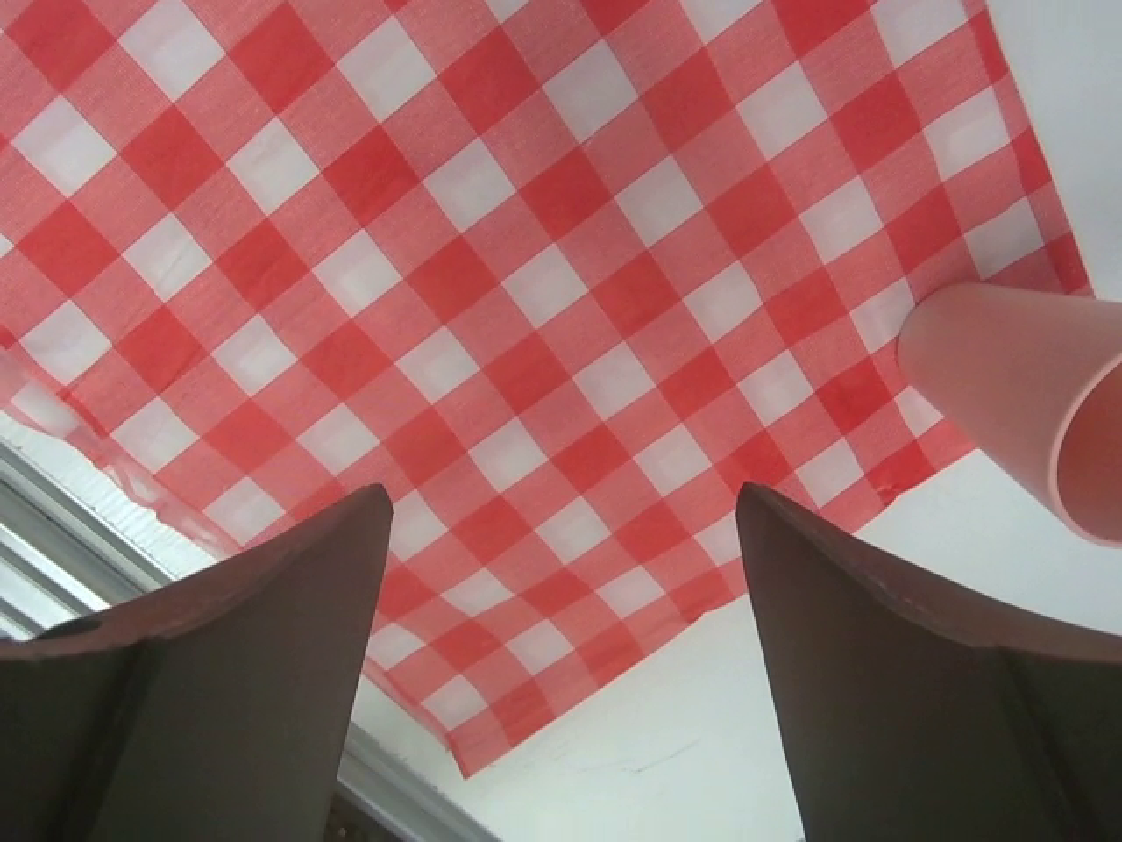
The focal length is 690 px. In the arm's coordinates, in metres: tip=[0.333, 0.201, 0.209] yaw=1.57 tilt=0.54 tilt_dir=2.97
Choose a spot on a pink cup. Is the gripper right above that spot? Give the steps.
Pink cup: pixel (1028, 395)
Where the gripper would land: (524, 312)
Gap right in the image ≈ 0.180 m
Gap up in the image ≈ -0.014 m
Image right, in the arm's axes = (cos(yaw), sin(yaw)) = (cos(1.57), sin(1.57)) = (0.001, 1.000)
Image up, in the arm's axes = (-sin(yaw), cos(yaw)) = (-1.000, 0.001)
Move = gap right * image right + gap up * image up = 0.180 * (0.001, 1.000) + (-0.014) * (-1.000, 0.001) = (0.014, 0.180) m
Goal = tip + move = (0.333, 0.201) + (0.014, 0.180) = (0.347, 0.381) m
Length of the move = sqrt(0.014^2 + 0.180^2) = 0.181 m
Lined up (within 0.02 m)? 0.181 >= 0.02, so no
